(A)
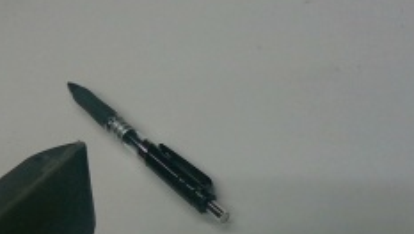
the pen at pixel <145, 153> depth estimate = 20.0 centimeters
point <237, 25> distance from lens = 25.9 centimeters
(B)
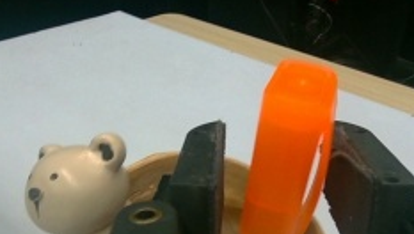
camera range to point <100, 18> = 51.5 centimeters
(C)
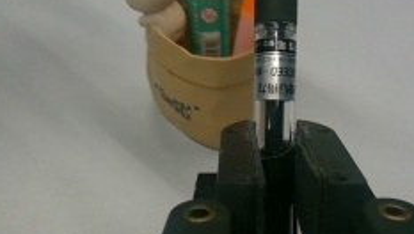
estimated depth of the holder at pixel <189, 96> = 21.1 centimeters
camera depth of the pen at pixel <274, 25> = 8.3 centimeters
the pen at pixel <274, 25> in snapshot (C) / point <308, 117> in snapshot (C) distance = 18.2 centimeters
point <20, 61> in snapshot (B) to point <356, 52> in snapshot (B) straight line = 165.3 centimeters
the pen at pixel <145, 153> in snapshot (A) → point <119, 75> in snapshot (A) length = 8.0 centimeters
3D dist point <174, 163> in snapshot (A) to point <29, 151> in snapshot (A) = 10.2 centimeters
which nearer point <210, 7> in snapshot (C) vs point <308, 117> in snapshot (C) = point <210, 7> in snapshot (C)
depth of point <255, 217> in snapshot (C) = 7.1 centimeters
